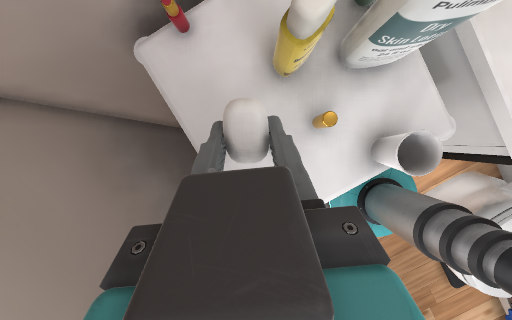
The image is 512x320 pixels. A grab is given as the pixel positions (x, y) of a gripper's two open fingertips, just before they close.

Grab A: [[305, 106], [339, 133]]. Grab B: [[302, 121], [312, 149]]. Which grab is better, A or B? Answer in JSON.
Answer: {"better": "A", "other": "slips"}

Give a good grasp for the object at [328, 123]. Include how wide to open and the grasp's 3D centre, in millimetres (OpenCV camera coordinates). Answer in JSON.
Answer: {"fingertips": [[317, 107], [324, 136]], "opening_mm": 41, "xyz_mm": [91, -54, 256]}

